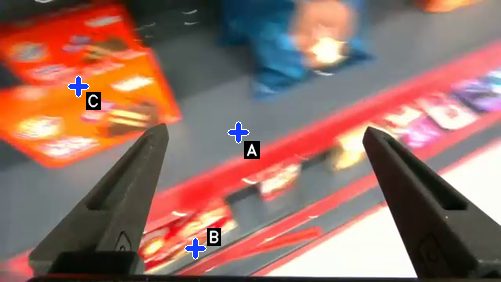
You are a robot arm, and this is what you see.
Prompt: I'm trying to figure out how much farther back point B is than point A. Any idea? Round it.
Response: about 12 inches

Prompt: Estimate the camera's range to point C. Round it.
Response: about 11 inches

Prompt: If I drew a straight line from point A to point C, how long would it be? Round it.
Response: about 8 inches

